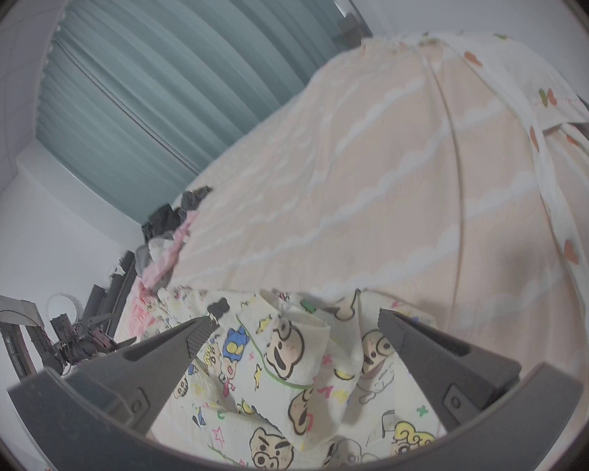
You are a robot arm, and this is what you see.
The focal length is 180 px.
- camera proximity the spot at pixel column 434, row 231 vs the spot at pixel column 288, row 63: the spot at pixel column 434, row 231
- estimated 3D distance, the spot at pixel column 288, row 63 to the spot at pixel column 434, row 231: 1411 mm
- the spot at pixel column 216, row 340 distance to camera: 183 mm
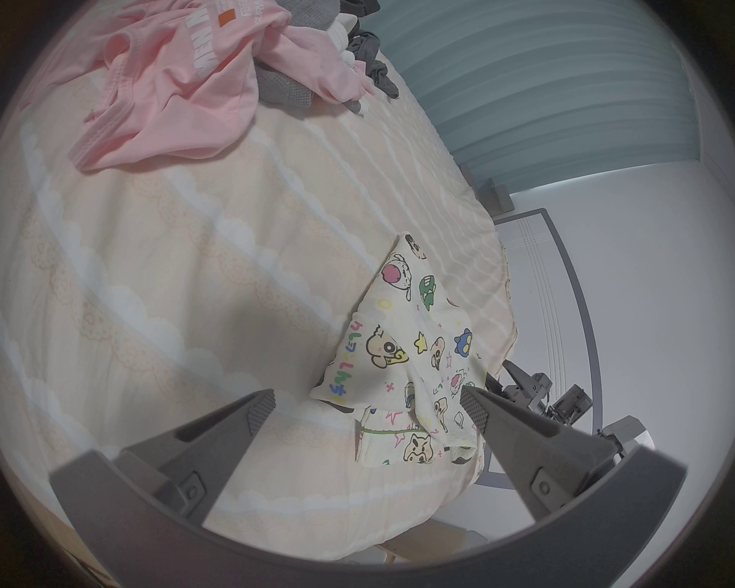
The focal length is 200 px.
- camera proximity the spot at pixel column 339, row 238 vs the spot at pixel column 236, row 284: the spot at pixel column 236, row 284
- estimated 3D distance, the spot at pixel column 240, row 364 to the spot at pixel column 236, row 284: 49 mm
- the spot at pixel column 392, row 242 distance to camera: 252 mm
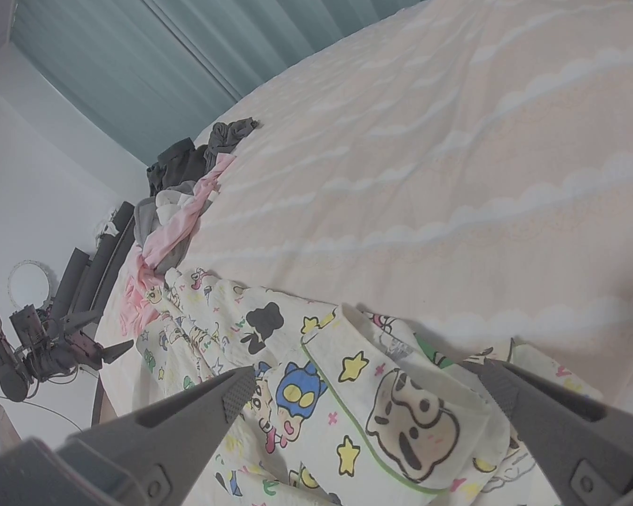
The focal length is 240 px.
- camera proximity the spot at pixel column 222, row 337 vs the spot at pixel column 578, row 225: the spot at pixel column 578, row 225
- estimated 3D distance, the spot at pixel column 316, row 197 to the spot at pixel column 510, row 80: 230 mm
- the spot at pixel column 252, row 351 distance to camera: 234 mm
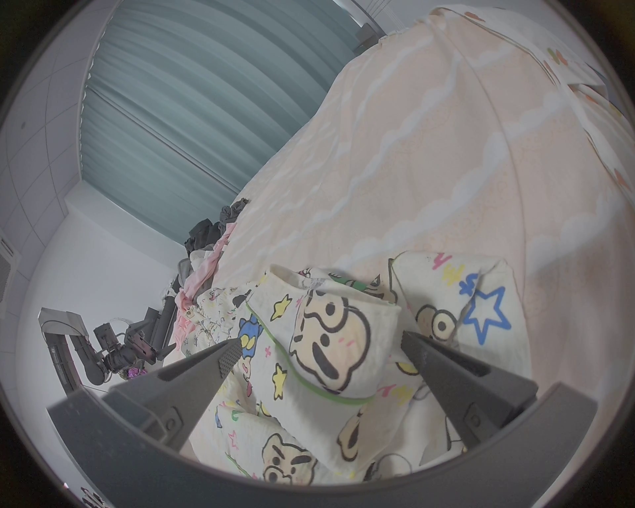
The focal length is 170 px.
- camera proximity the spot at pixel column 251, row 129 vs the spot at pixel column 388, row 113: the spot at pixel column 388, row 113
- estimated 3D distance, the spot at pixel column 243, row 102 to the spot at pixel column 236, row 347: 1553 mm
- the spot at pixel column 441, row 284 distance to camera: 76 mm
